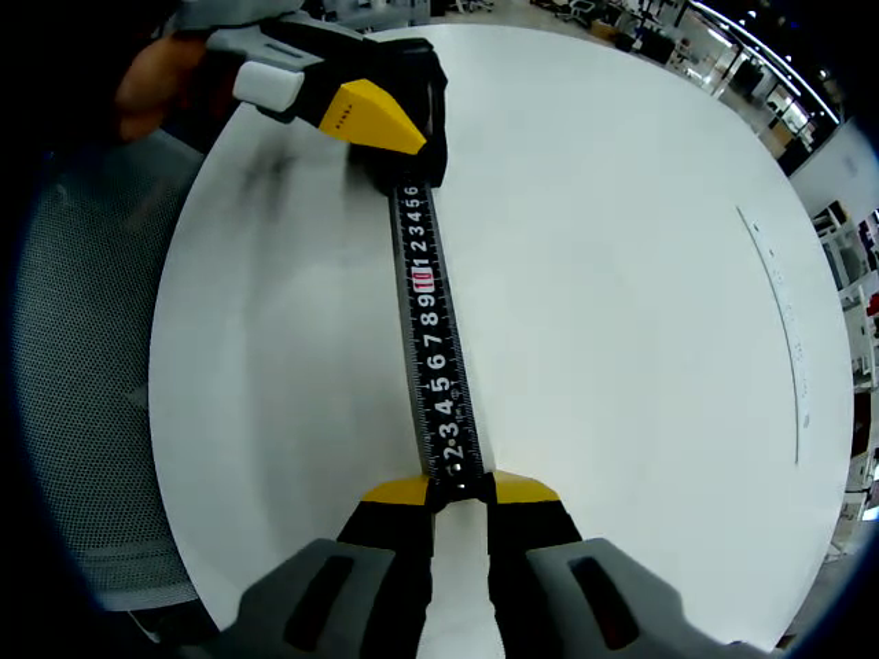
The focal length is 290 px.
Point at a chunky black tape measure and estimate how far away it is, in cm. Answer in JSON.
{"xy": [434, 357], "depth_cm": 11.7}
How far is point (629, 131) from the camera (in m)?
0.20
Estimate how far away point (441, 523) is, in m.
0.12
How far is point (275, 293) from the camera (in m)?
0.15
